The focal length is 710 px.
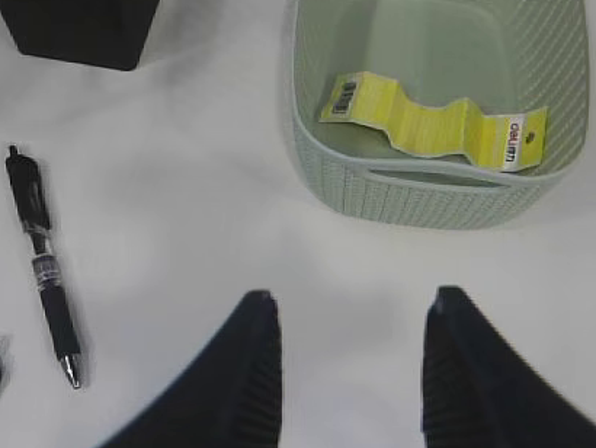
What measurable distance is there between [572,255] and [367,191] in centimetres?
13.6

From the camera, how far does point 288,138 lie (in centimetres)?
43.9

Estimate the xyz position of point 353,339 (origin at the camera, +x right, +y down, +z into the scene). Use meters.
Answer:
(0.030, 0.061, 0.385)

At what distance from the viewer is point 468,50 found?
1.532ft

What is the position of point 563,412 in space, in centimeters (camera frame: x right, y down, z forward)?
(3.0, 2.1, 8.1)

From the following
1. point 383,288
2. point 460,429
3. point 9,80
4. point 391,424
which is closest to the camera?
point 460,429

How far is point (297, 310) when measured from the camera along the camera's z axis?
0.392 metres

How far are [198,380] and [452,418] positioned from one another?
34 mm

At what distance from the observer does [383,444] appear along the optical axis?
14.27 inches

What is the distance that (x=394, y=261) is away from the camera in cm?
40.4

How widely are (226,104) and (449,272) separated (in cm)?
17.4

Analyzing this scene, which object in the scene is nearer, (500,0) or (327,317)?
(327,317)

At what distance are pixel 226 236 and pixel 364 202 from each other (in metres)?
0.083

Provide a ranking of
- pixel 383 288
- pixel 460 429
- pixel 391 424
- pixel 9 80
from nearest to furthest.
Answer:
pixel 460 429
pixel 391 424
pixel 383 288
pixel 9 80

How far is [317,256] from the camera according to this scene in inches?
15.95

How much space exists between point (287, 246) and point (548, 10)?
0.213 m

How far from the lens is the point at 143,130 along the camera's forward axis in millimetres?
440

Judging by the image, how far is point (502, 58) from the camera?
0.463 meters

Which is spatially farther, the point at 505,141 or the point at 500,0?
the point at 500,0

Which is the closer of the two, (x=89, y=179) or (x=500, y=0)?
(x=89, y=179)

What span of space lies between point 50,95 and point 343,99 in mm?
181

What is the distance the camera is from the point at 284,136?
0.440m

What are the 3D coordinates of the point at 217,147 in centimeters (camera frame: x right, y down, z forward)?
(-4.9, -4.6, 43.5)
